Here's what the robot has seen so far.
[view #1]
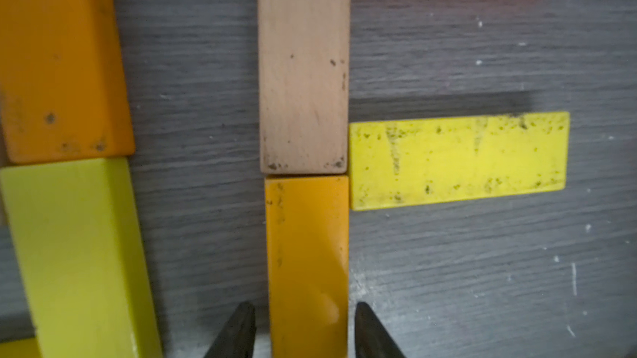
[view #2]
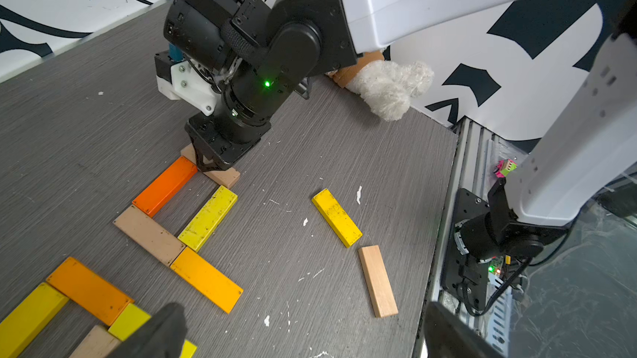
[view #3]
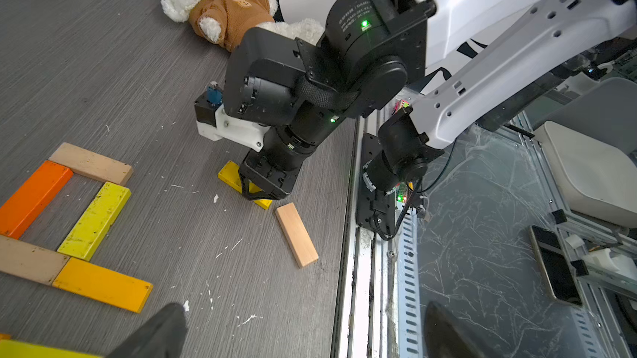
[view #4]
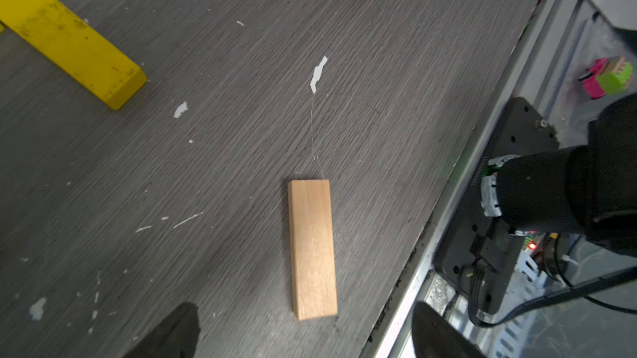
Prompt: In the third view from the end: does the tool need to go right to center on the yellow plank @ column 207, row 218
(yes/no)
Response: no

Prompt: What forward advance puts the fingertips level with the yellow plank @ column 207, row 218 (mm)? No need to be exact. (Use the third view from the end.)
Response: 219

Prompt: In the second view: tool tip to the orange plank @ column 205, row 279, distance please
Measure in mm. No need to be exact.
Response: 251

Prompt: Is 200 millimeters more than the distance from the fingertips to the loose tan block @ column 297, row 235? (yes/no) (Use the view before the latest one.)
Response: no

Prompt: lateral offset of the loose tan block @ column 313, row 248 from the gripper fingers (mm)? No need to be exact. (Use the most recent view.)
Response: right 11

